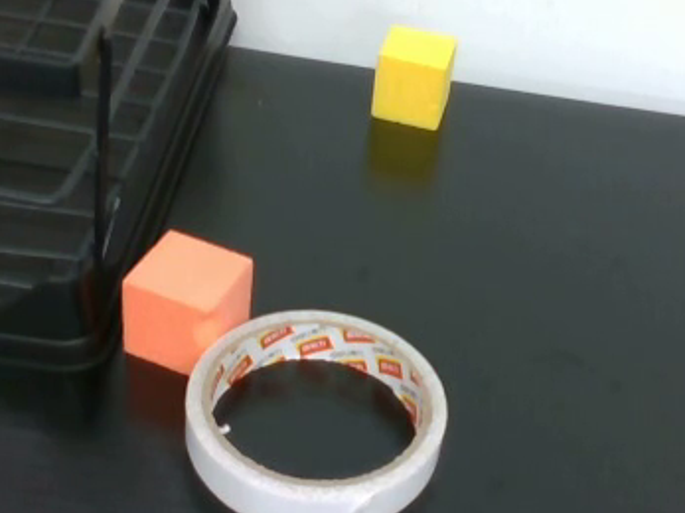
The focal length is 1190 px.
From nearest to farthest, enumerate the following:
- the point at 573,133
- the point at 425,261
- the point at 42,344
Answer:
the point at 42,344 < the point at 425,261 < the point at 573,133

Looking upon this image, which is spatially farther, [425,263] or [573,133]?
[573,133]

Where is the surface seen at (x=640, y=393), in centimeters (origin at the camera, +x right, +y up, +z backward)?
(12.3, -5.7, -48.8)

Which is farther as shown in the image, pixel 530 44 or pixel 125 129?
pixel 530 44

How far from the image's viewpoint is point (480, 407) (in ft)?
1.543

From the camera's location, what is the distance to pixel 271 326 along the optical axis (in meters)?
0.468

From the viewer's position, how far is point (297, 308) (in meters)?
0.504

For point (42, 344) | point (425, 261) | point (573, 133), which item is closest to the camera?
point (42, 344)

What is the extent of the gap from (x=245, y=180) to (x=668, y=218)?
210mm

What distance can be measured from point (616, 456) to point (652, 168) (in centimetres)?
21.4

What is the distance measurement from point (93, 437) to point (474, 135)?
28.0cm

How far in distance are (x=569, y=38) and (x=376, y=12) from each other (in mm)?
112

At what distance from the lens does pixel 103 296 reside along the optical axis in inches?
18.22

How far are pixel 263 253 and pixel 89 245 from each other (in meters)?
0.086

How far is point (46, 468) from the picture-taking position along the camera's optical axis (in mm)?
421

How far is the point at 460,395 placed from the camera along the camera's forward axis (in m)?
0.474

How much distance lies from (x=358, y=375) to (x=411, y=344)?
32 millimetres

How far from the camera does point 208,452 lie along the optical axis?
41.4cm

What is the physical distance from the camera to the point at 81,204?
51.5 centimetres

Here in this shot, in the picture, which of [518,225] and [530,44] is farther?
[530,44]

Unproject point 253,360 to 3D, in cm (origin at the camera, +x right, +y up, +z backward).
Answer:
(-3.5, -4.1, -46.8)

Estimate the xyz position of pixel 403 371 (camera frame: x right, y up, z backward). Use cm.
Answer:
(2.4, -4.5, -46.1)

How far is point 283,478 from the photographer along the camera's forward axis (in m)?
0.410
